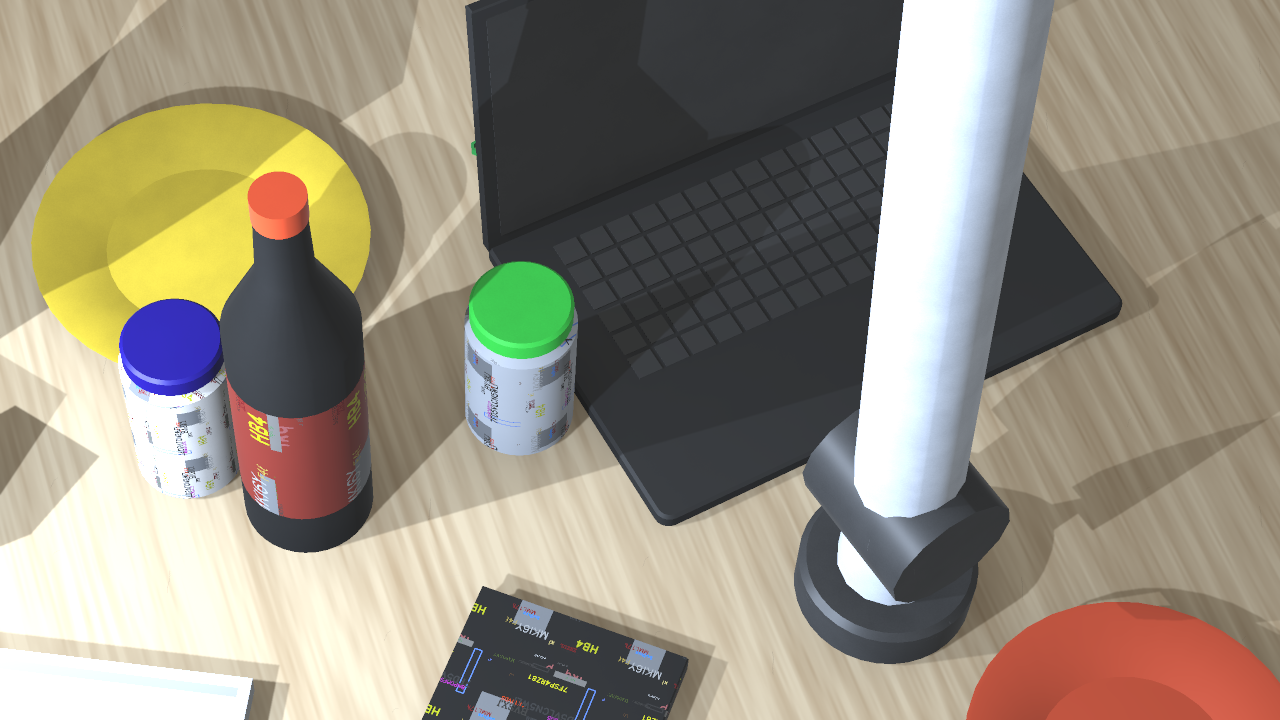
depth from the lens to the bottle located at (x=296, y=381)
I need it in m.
1.43 metres
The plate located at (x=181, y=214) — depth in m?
1.71 metres
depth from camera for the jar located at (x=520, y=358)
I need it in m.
1.54 metres
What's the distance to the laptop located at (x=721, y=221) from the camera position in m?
1.71 metres
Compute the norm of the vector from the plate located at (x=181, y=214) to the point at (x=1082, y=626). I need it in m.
0.62 metres
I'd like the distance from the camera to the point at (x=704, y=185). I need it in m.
1.73 metres
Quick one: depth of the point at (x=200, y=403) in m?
1.51 metres
